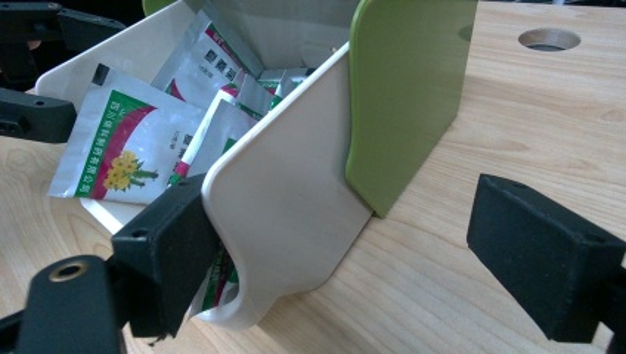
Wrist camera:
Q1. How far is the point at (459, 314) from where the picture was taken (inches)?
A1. 6.0

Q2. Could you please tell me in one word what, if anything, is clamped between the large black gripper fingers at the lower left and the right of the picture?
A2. Nothing

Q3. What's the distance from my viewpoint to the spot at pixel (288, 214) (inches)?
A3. 4.0

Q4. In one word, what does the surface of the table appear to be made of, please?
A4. Wood

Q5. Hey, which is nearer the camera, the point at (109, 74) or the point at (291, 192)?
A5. point at (291, 192)

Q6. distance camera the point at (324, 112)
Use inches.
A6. 4.4

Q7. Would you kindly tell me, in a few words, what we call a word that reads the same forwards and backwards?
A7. A palindrome

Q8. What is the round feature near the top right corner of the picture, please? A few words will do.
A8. A hole in the tabletop

